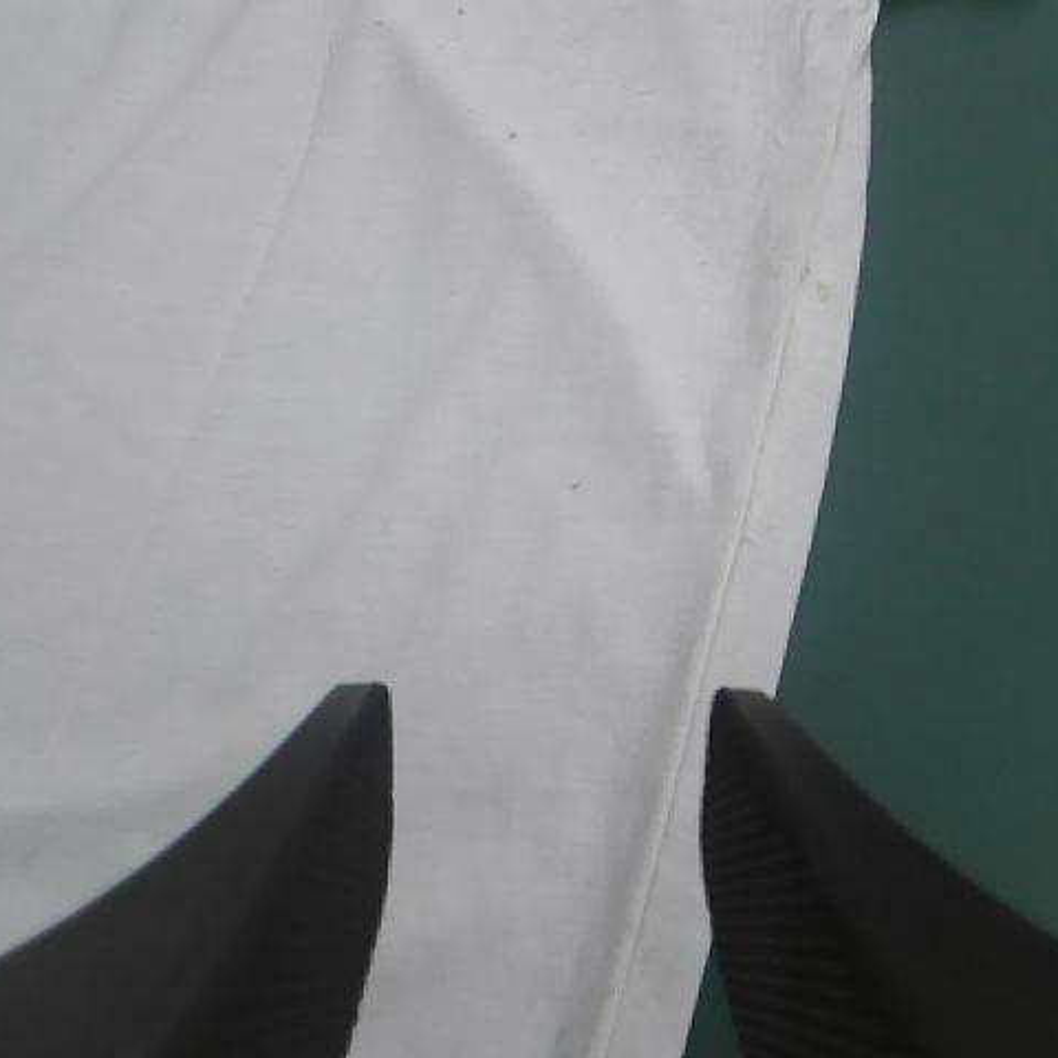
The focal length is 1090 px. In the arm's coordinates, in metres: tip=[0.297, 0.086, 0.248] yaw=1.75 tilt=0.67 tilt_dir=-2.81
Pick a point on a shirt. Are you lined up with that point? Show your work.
Shirt: pixel (274, 329)
Spot straight below the gripper: (610, 790)
Gap right in the image ~ -0.100 m
Gap up in the image ~ 0.130 m
Image right, in the arm's axes = (cos(yaw), sin(yaw)) = (cos(1.75), sin(1.75)) = (-0.178, 0.984)
Image up, in the arm's axes = (-sin(yaw), cos(yaw)) = (-0.984, -0.178)
Move = gap right * image right + gap up * image up = -0.100 * (-0.178, 0.984) + 0.130 * (-0.984, -0.178) = (-0.110, -0.122) m
Goal = tip + move = (0.297, 0.086) + (-0.110, -0.122) = (0.187, -0.036) m
Distance to move = sqrt((-0.110)**2 + (-0.122)**2) = 0.164 m
Lined up (within 0.02 m)? 0.164 >= 0.02, so no
